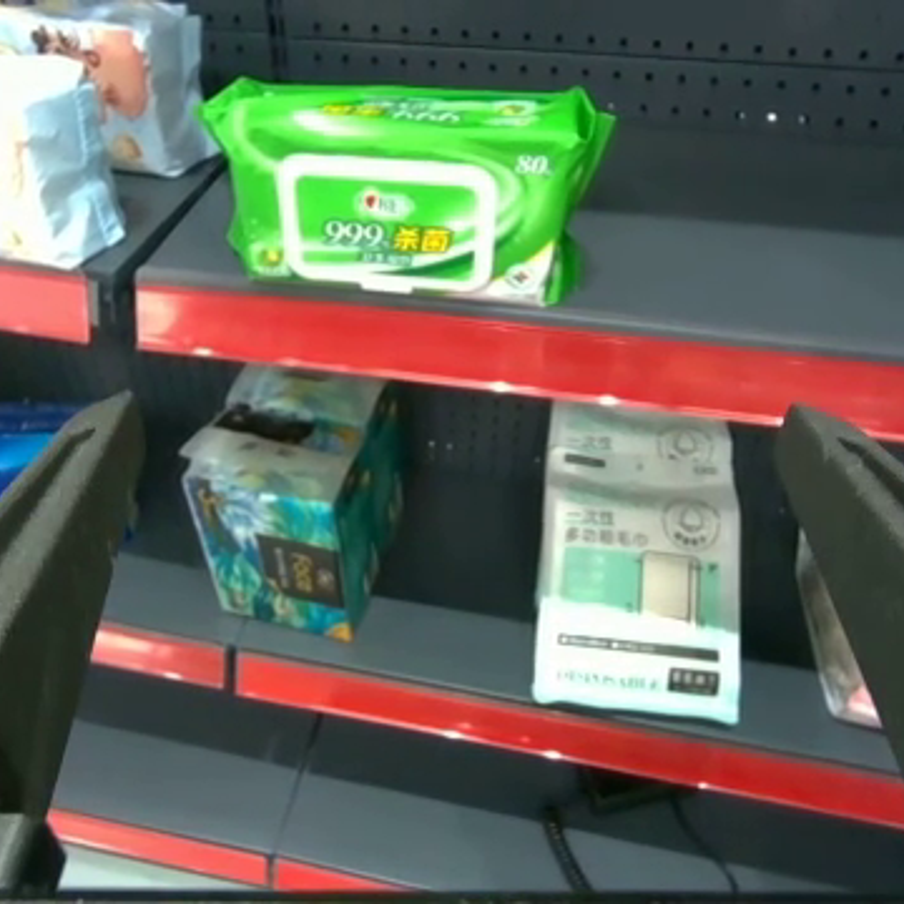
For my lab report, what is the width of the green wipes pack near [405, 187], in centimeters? 10.8 cm.
